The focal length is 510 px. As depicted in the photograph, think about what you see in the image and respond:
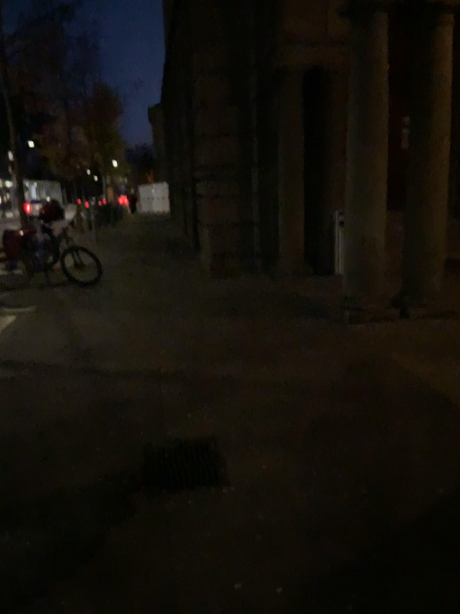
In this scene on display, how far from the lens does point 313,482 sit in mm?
2654

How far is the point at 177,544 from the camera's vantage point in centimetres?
223

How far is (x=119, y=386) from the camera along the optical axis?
4.01 metres

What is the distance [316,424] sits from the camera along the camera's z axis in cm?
328

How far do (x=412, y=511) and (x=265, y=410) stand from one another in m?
1.33

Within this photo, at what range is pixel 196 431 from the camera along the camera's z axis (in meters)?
3.32

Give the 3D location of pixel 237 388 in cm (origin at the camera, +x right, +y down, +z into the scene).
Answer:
(6, 67, 391)

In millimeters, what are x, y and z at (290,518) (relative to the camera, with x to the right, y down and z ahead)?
(281, 1005, 2373)

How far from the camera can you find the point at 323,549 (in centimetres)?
215

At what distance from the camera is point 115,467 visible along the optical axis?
289 centimetres

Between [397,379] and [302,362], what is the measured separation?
0.82 meters

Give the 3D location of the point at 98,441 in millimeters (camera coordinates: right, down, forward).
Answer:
(-809, 872, 3178)

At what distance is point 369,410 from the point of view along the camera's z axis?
3.41 meters

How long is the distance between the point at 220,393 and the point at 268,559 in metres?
1.79

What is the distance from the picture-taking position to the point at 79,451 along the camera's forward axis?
10.0ft
